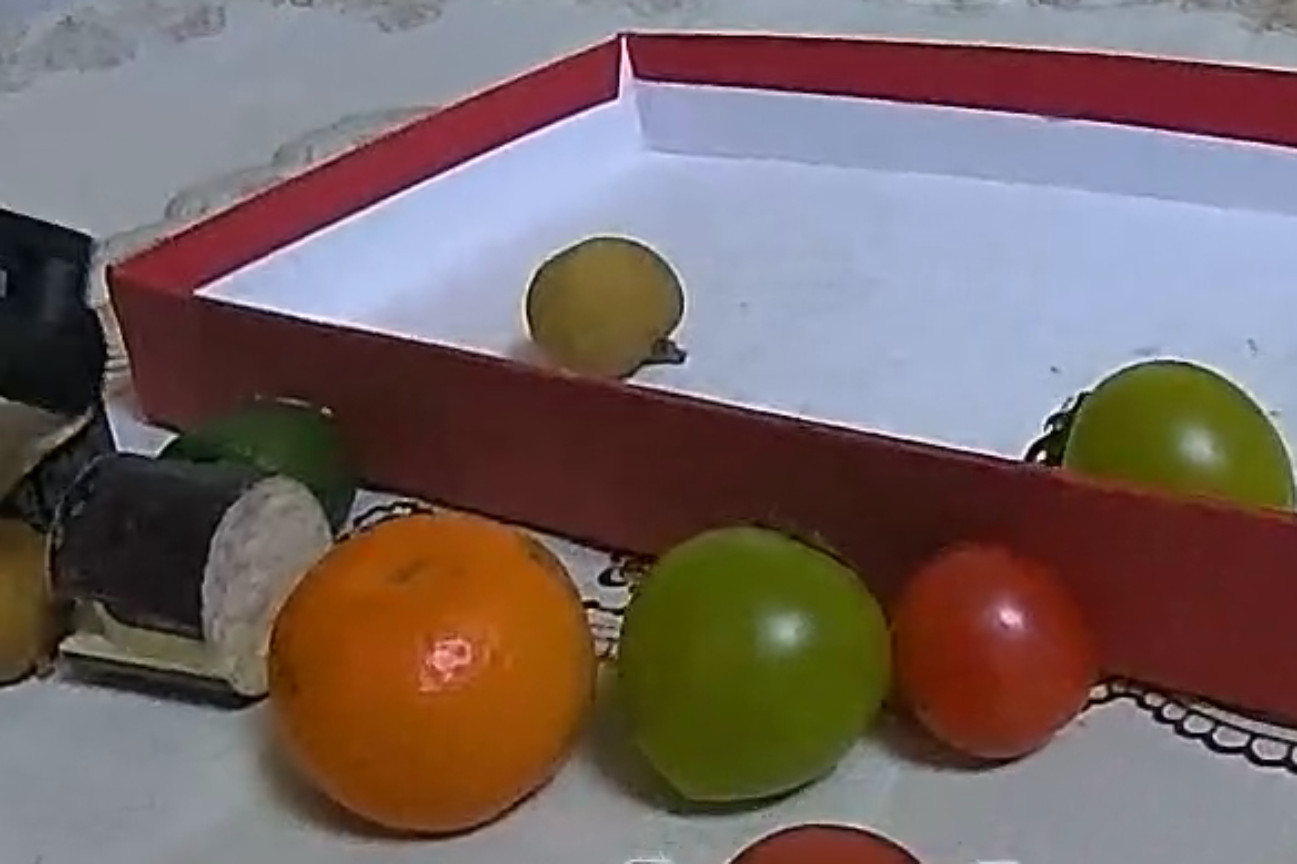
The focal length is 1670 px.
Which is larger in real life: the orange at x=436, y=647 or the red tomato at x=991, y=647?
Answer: The orange.
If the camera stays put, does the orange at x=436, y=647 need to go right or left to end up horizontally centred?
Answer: Right.
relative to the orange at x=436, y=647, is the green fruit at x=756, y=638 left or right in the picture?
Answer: Right.
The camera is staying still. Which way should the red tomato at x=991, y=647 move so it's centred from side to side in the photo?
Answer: Left.
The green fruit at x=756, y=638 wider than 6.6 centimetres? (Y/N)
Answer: N.
